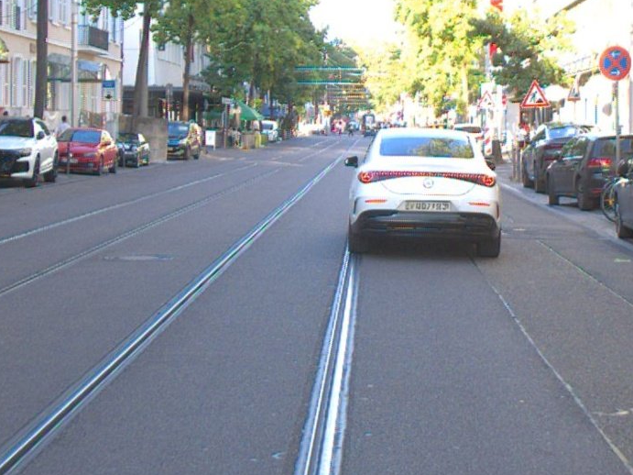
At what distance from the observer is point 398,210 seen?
16.5 metres

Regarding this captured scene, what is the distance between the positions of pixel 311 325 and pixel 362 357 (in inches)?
57.5

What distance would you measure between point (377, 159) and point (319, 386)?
8.34 meters

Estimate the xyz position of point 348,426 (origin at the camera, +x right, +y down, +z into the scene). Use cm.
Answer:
(17, 92, 771)

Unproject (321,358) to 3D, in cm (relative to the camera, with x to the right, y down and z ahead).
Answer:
(3, 76, 996)

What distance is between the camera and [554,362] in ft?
31.9

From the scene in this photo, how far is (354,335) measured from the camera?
11.0 m

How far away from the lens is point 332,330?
11.3m

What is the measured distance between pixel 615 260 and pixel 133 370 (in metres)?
9.27

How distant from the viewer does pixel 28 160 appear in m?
37.7

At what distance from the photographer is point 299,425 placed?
7.69 meters

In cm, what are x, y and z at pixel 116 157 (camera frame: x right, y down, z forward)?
(-678, -260, 5062)

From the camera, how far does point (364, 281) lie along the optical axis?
47.8 ft

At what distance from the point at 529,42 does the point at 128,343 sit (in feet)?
111

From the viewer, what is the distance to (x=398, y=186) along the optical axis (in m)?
16.5

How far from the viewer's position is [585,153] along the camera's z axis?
94.8 ft
